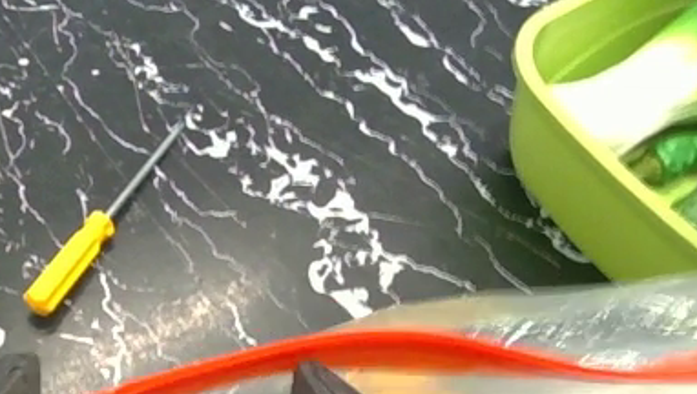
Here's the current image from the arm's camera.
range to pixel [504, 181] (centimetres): 51.8
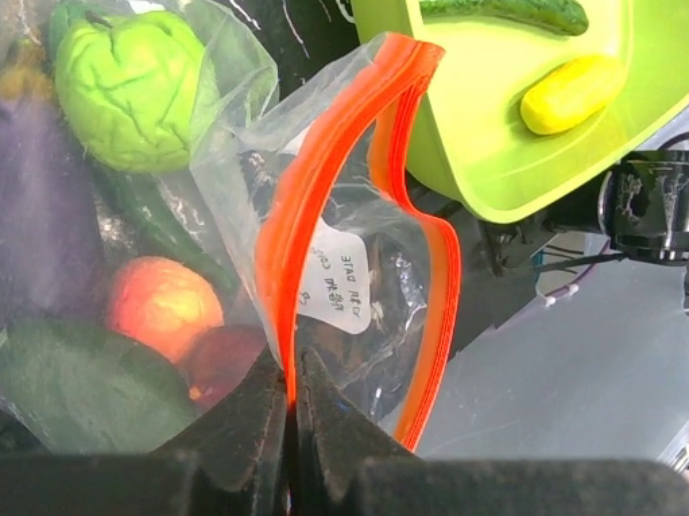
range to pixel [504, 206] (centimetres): 41.8
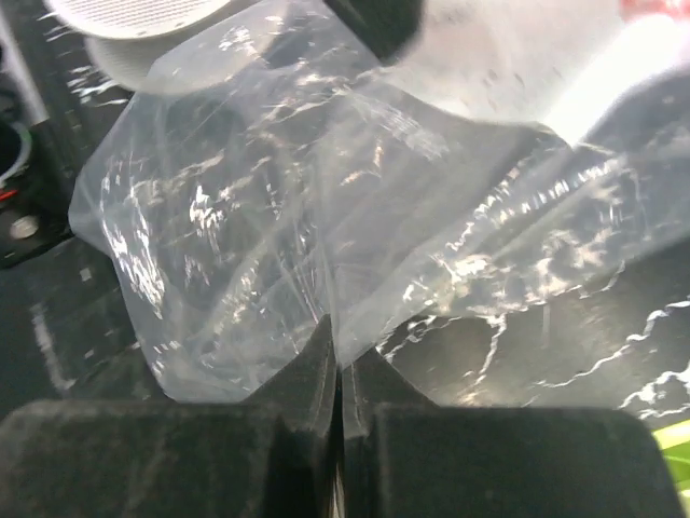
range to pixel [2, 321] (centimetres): 35.6
